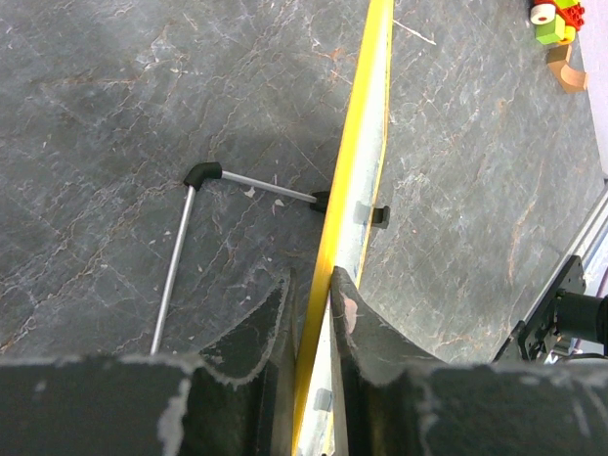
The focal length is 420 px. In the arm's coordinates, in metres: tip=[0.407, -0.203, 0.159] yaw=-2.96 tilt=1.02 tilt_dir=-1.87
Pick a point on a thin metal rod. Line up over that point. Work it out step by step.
Thin metal rod: at (192, 192)
Spot straight below the gripper: (176, 248)
Error right in the image ≈ 0.011 m
Error up in the image ≈ 0.036 m
Image right, in the arm's axes = (cos(yaw), sin(yaw)) = (cos(-2.96), sin(-2.96)) = (-0.984, -0.181)
Image up, in the arm's axes = (-sin(yaw), cos(yaw)) = (0.181, -0.984)
Move = error right × image right + error up × image up = 0.011 × (-0.984, -0.181) + 0.036 × (0.181, -0.984) = (-0.004, -0.037) m
Goal = tip + move = (0.407, -0.203) + (-0.004, -0.037) = (0.403, -0.240) m
Length of the move = √((-0.004)² + (-0.037)²) = 0.037 m
Lined up already (within 0.02 m)? 0.037 ≥ 0.02, so no
